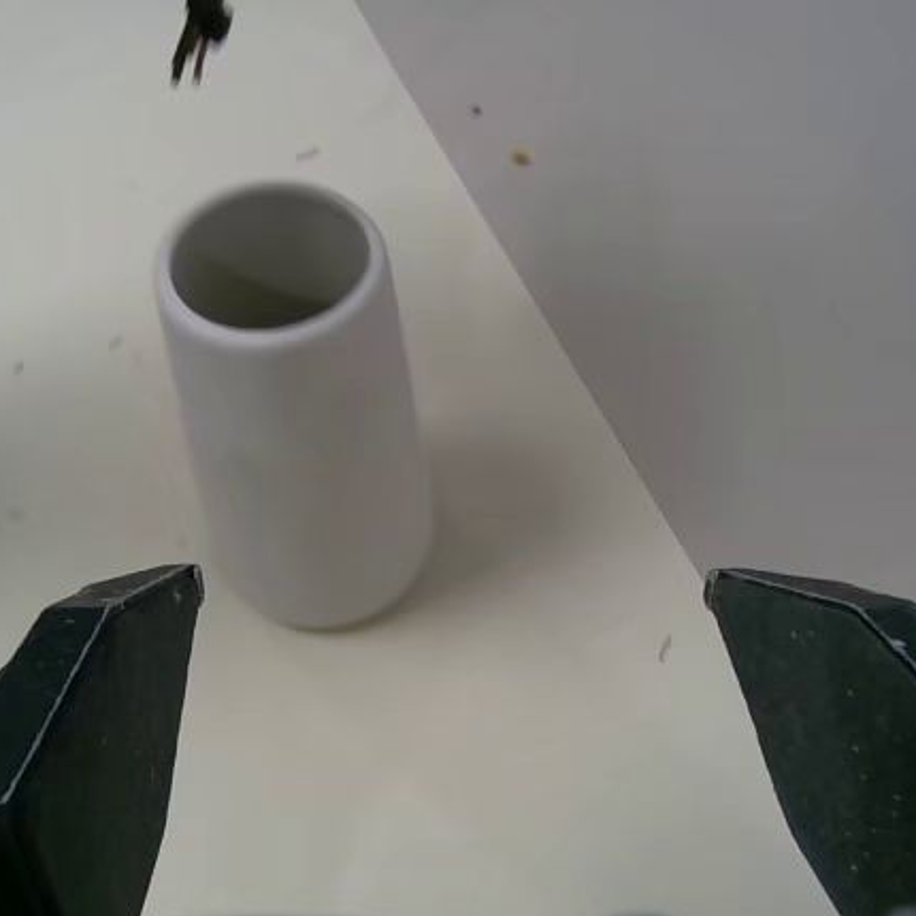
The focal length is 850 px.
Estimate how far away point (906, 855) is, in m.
0.07
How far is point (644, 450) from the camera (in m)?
0.35
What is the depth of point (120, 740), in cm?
7.5
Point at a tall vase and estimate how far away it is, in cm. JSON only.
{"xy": [309, 427], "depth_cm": 21.9}
